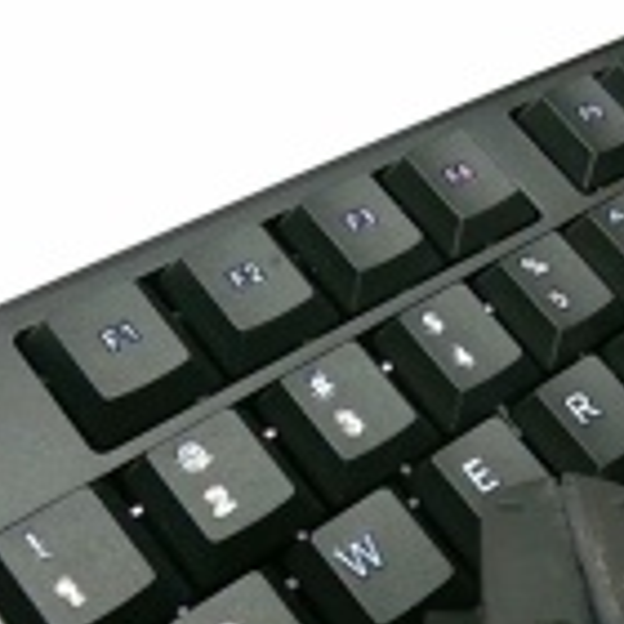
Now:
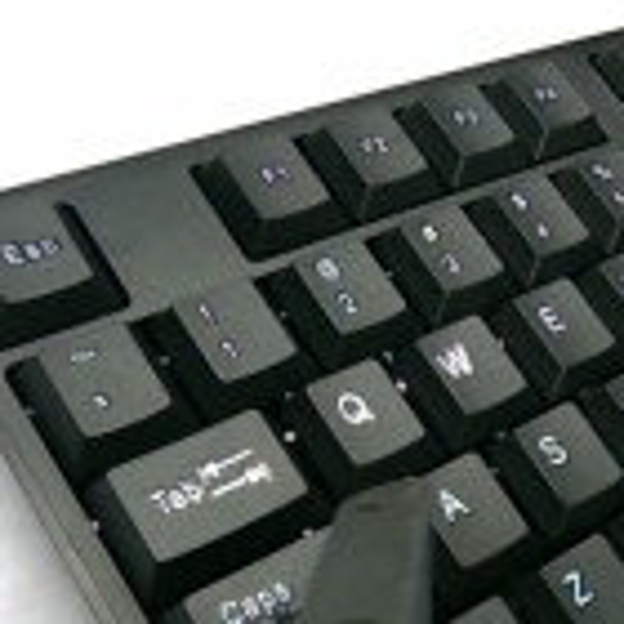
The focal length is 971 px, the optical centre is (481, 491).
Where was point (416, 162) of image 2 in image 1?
[300, 290]
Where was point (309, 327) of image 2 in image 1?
[175, 532]
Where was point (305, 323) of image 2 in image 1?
[169, 526]
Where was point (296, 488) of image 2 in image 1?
out of view
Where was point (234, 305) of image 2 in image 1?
[71, 524]
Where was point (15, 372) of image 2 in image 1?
out of view
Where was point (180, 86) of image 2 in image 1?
[23, 202]
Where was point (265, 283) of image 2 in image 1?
[116, 478]
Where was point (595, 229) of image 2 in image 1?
[529, 343]
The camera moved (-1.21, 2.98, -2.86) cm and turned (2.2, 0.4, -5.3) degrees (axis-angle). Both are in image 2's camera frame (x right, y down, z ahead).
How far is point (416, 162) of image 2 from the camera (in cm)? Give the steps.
In image 1: (300, 290)
Lens distortion: small
Without the rotation = (300, 290) rotated by (-2.2, -0.4, 5.3) degrees = (312, 312)
Shift in y = 312 - 162 = 150 px
Pixels from centre = 312 - 491 = -179 px
Depth = (focal length × move down - pixels from centre × move ahead) / shift = (971 × 2.98 - (-179) × (-2.86)) / 150 = (2893.58 - 511.94) / 150 = 2381.64 / 150 = 15.9 cm
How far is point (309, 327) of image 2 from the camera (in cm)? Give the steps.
In image 1: (175, 532)
Lens distortion: small
Without the rotation = (175, 532) rotated by (-2.2, -0.4, 5.3) degrees = (163, 541)
Shift in y = 541 - 327 = 214 px
Pixels from centre = 541 - 491 = 50 px
Depth = (focal length × move down - pixels from centre × move ahead) / shift = (971 × 2.98 - 50 × (-2.86)) / 214 = (2893.58 - (-143)) / 214 = 3036.58 / 214 = 14.2 cm
